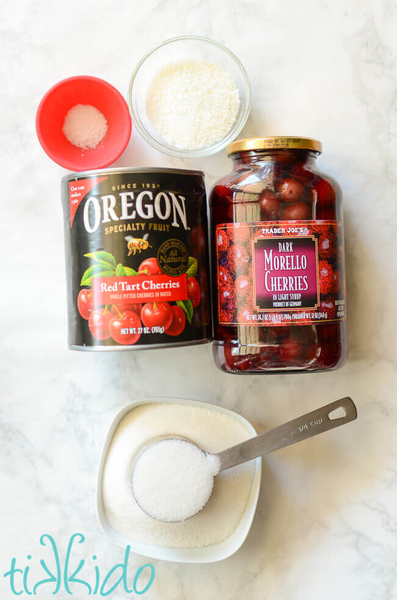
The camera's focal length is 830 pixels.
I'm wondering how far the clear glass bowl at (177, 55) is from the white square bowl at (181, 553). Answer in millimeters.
375 mm.

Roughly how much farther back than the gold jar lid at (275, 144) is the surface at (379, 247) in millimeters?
85 mm.

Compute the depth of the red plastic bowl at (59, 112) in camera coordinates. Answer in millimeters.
634 mm.

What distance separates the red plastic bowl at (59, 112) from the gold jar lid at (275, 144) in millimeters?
176 mm.

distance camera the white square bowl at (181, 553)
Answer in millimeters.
617 mm.

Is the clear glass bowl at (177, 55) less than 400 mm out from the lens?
Nope.

